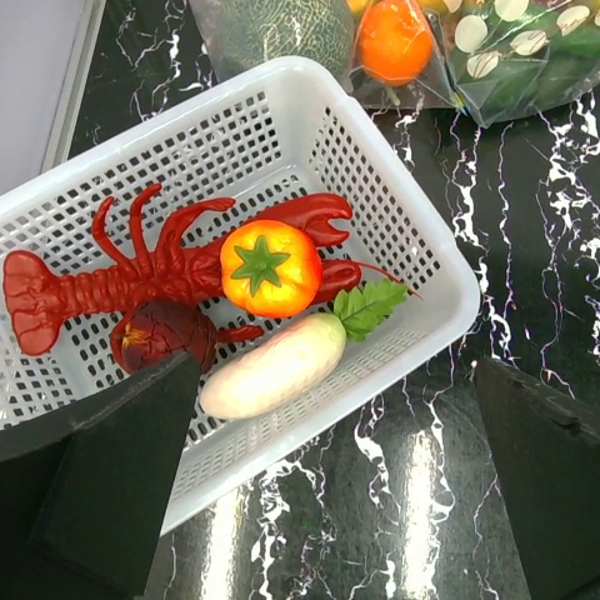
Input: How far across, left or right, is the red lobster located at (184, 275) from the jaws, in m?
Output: left 0.132 meters
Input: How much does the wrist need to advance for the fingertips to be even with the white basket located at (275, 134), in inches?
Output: 12.5 inches
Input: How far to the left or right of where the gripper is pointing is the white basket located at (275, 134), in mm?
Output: left 61 millimeters
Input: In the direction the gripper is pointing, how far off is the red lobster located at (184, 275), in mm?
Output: 199 millimeters
